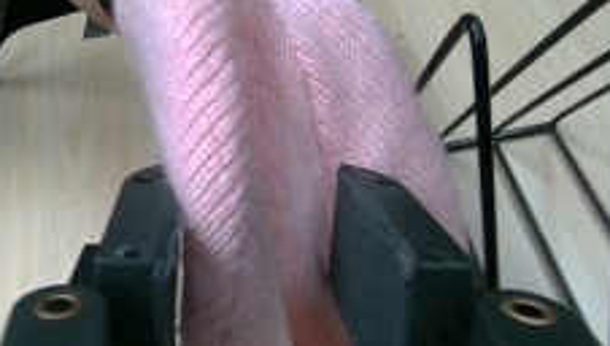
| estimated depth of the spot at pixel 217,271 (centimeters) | 9 |
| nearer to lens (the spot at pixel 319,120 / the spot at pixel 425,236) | spot at pixel 425,236 |
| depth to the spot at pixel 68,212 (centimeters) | 33 |
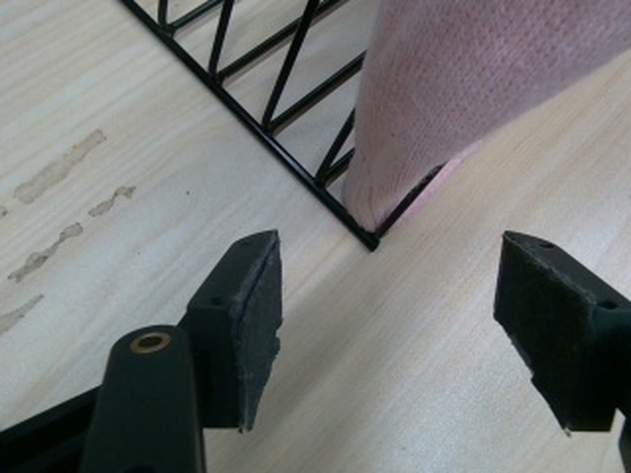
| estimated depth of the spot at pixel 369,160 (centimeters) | 12 |
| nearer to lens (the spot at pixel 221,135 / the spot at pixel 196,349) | spot at pixel 196,349 |
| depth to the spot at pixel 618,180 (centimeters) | 18 |
